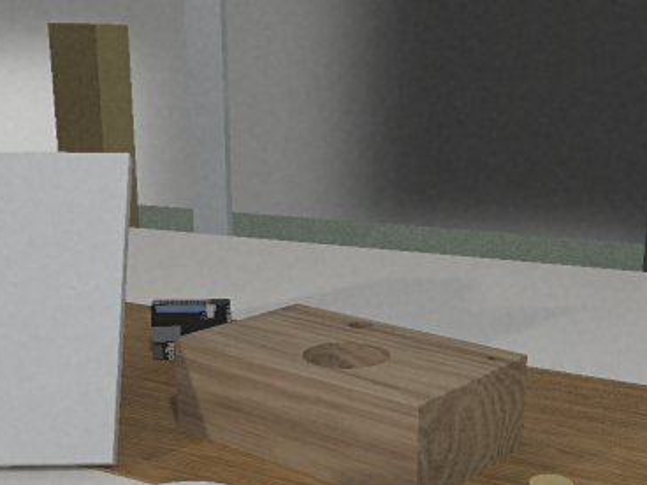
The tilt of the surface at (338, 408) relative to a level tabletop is 90 degrees.
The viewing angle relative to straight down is 79 degrees.
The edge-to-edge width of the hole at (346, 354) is 1.9 inches.
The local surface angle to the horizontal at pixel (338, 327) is 0 degrees.
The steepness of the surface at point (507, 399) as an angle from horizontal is 90 degrees.
